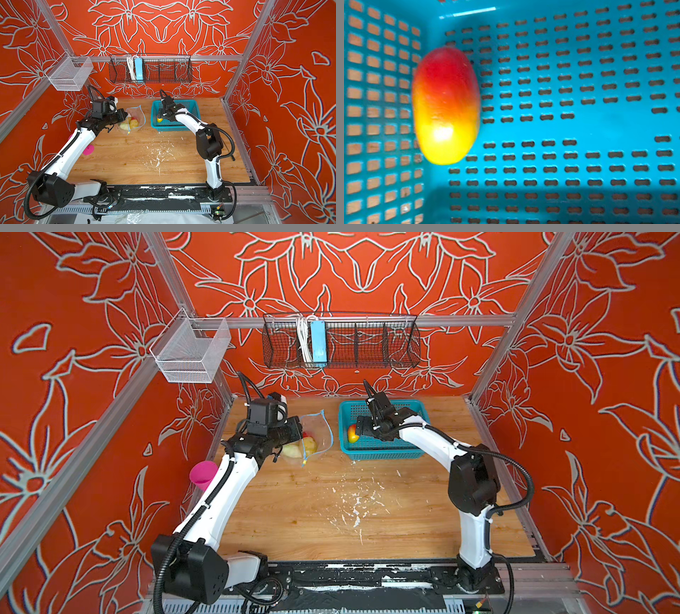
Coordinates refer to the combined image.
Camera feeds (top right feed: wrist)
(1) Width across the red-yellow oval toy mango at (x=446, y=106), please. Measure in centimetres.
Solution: 4.6 centimetres
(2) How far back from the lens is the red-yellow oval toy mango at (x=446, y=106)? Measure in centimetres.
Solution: 17.8 centimetres
